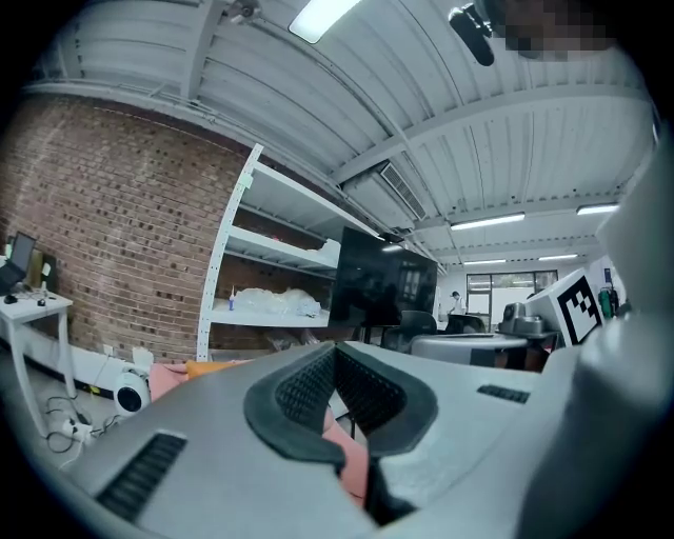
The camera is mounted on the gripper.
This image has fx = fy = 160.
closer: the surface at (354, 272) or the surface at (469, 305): surface at (354, 272)
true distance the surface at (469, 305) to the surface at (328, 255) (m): 6.3
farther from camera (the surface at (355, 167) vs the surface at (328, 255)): surface at (355, 167)
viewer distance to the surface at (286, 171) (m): 1.6
